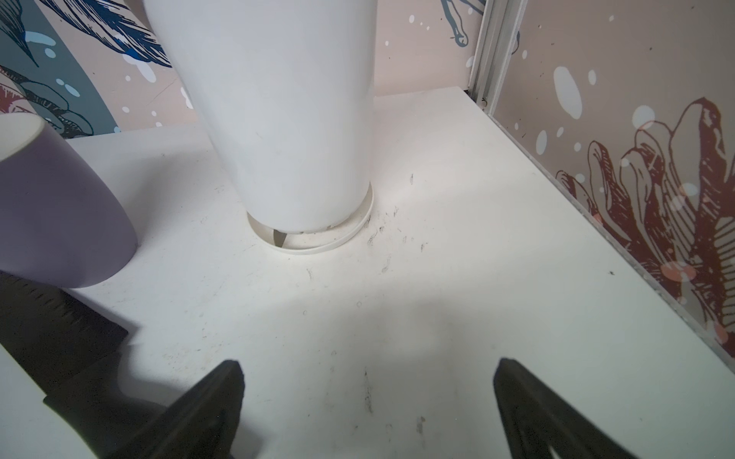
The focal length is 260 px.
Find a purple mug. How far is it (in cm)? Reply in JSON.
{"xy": [67, 233], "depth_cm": 17.6}
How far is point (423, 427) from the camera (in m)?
0.146
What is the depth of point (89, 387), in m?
0.154
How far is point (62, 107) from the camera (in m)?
0.359
